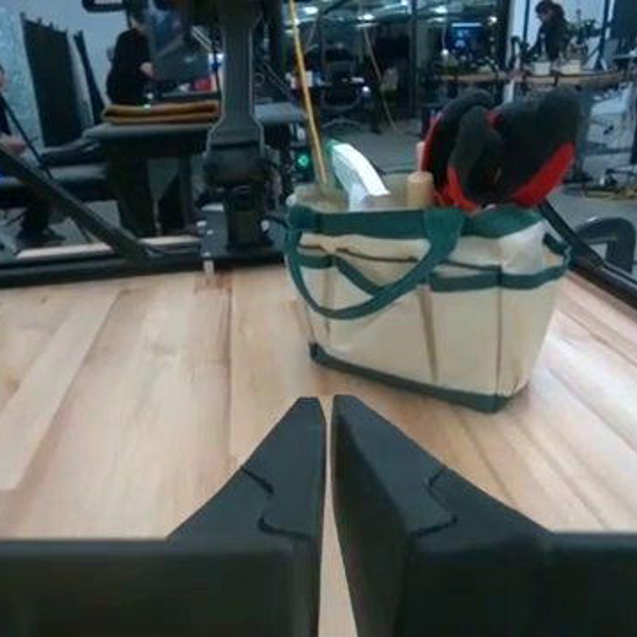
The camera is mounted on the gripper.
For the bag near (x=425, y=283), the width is 17.5 cm.
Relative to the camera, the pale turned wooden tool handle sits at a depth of 36.5 cm.
